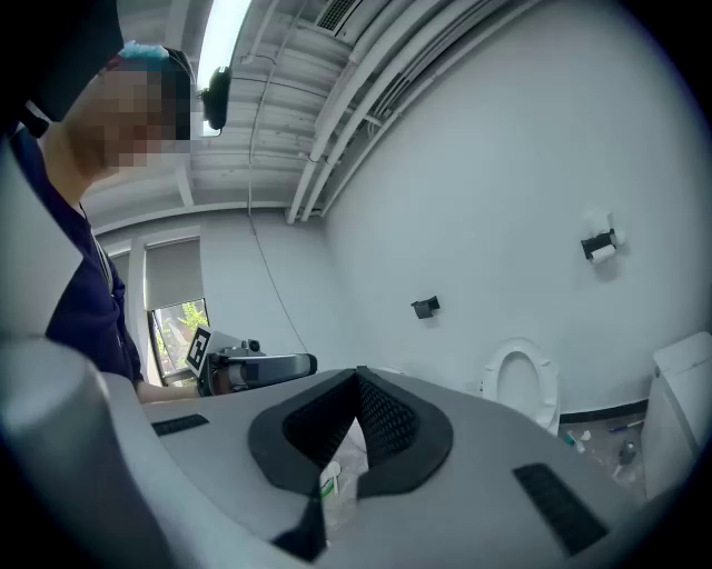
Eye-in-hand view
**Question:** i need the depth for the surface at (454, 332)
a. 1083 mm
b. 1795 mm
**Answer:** a.

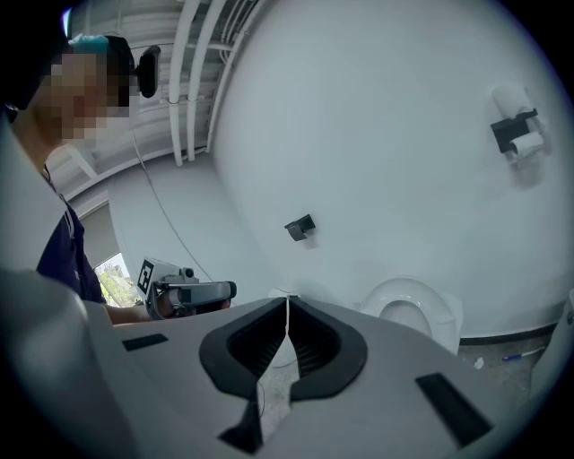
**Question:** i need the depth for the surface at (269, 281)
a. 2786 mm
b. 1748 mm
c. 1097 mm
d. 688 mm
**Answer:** b.

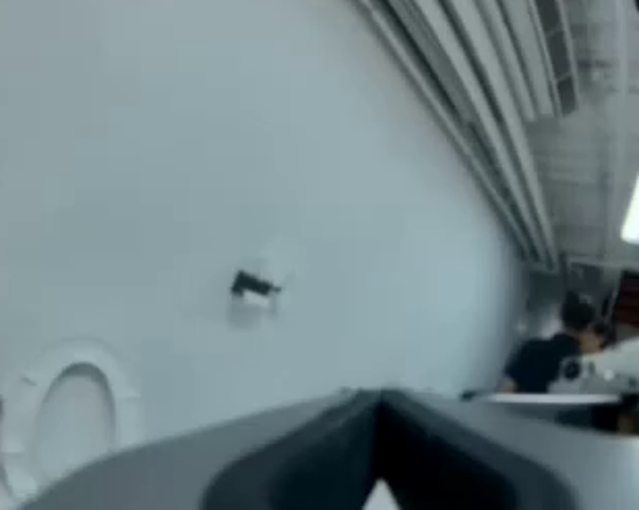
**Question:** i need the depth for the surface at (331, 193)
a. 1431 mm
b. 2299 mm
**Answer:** a.

